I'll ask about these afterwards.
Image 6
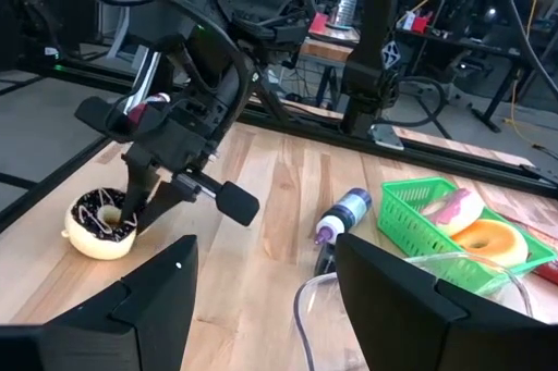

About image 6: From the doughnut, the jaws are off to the left as seen in the photo.
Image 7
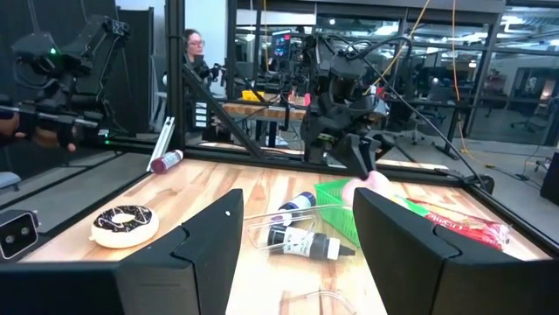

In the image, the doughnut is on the left.
